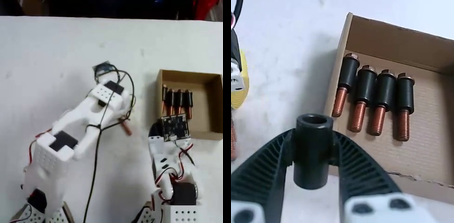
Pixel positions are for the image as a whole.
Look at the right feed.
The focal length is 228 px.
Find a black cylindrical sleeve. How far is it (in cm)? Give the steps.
Pixel: (313, 157)
Endpoints: (312, 189), (314, 114)
Apparent size = √((314 - 312)² + (189 - 114)²) = 75 px
True size ≈ 4.2 cm
Depth = focal length · true size / apparent size = 228 · 4.2 / 75 = 12.8 cm
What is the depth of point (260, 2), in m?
0.298
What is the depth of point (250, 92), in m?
0.225
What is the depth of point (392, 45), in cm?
25.1
